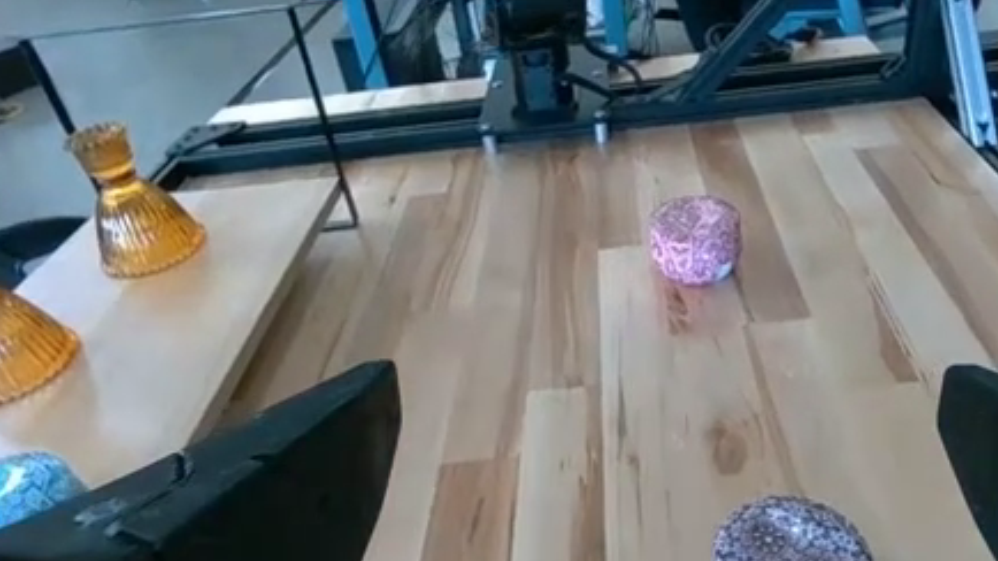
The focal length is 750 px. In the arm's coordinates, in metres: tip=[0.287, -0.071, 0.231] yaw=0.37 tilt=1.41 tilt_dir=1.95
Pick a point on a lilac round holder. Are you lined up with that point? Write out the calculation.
Lilac round holder: pixel (695, 221)
Going straight down, the gripper lands: below the image
Gap right in the image ≈ 0.039 m
Gap up in the image ≈ 0.372 m
Image right, in the arm's axes = (cos(yaw), sin(yaw)) = (cos(0.37), sin(0.37)) = (0.932, 0.362)
Image up, in the arm's axes = (-sin(yaw), cos(yaw)) = (-0.362, 0.932)
Move = gap right · image right + gap up · image up = 0.039 · (0.932, 0.362) + 0.372 · (-0.362, 0.932) = (-0.098, 0.361) m
New position = tip + move = (0.287, -0.071) + (-0.098, 0.361) = (0.189, 0.290) m
Distance to move = √((-0.098)² + 0.361²) = 0.374 m
Lined up (within 0.02 m)? 0.374 ≥ 0.02, so no
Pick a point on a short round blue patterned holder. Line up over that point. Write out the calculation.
Short round blue patterned holder: pixel (792, 555)
Going straight down, the gripper lands: below the image
Gap right in the image ≈ 0.052 m
Gap up in the image ≈ 0.116 m
Image right, in the arm's axes = (cos(yaw), sin(yaw)) = (cos(0.37), sin(0.37)) = (0.932, 0.362)
Image up, in the arm's axes = (-sin(yaw), cos(yaw)) = (-0.362, 0.932)
Move = gap right · image right + gap up · image up = 0.052 · (0.932, 0.362) + 0.116 · (-0.362, 0.932) = (0.006, 0.127) m
New position = tip + move = (0.287, -0.071) + (0.006, 0.127) = (0.293, 0.056) m
Distance to move = √(0.006² + 0.127²) = 0.127 m
Lined up before the move (within 0.02 m)? 0.127 ≥ 0.02, so no
